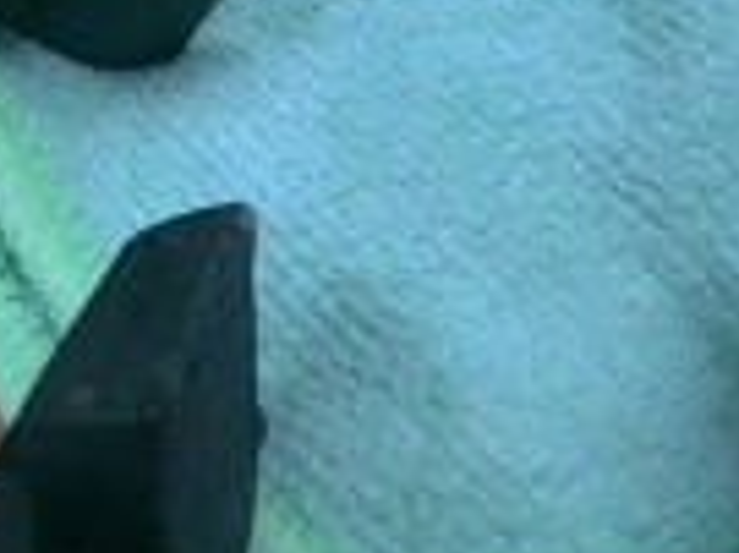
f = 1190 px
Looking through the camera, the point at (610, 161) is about 10 centimeters away.
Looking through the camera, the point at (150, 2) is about 13 centimeters away.
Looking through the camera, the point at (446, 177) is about 11 centimeters away.
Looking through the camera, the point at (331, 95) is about 12 centimeters away.
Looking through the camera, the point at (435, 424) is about 9 centimeters away.
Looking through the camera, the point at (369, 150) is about 11 centimeters away.
